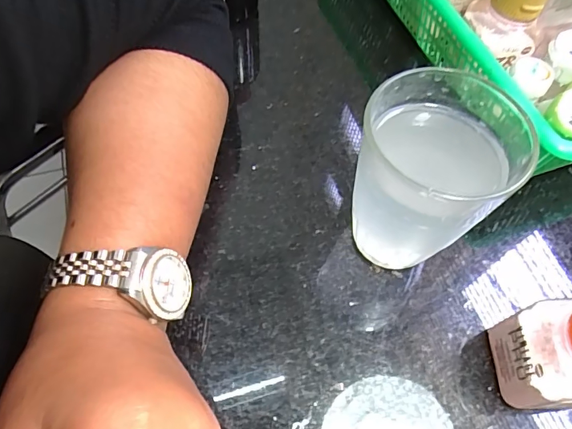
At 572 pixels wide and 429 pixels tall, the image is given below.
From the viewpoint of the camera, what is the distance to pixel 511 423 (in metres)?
0.20

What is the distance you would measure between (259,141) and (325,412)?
164 millimetres

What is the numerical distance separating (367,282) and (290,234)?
0.05 m

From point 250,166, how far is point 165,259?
0.10 m

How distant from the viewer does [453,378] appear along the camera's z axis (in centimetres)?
21.0

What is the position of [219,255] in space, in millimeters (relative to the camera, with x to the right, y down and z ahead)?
(-37, 23, 239)

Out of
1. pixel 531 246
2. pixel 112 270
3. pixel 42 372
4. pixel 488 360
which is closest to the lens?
pixel 42 372

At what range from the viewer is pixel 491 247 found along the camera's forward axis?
24.6 cm

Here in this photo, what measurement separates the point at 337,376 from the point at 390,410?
0.03m

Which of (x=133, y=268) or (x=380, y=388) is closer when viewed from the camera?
(x=133, y=268)

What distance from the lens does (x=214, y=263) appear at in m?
0.24

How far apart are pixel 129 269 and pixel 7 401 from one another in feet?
0.19

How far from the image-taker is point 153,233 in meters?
0.18

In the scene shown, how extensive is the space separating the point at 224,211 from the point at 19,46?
12.5 cm

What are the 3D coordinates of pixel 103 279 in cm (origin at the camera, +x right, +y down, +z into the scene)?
(-7.1, 2.5, 16.6)

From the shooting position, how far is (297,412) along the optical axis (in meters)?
0.20

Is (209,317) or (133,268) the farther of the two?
(209,317)

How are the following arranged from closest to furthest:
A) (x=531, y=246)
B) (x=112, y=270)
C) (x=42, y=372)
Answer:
(x=42, y=372) < (x=112, y=270) < (x=531, y=246)

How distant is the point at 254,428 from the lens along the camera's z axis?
197 millimetres

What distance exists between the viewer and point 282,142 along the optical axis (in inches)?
10.84

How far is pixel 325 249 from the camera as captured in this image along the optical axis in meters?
0.24

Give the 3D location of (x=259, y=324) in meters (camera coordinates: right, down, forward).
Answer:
(-0.014, 0.057, 0.221)

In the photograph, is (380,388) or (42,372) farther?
(380,388)
